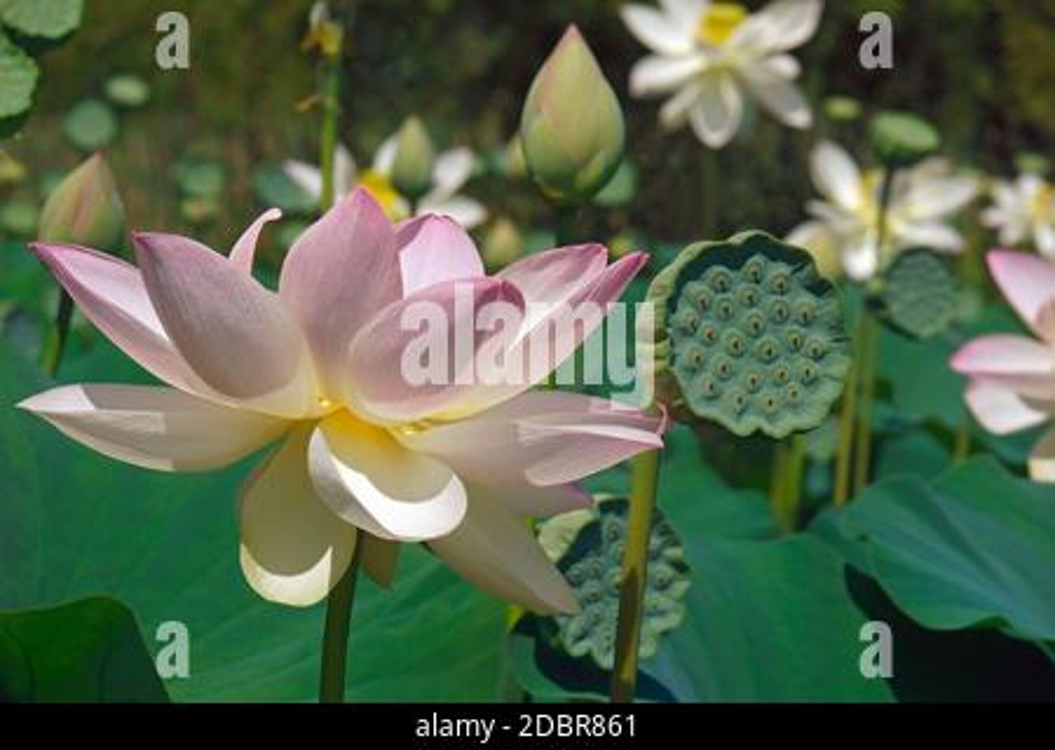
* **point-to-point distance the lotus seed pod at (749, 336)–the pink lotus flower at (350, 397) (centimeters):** 19.1
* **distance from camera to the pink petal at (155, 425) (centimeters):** 100.4
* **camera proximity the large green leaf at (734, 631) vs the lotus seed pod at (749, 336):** lotus seed pod
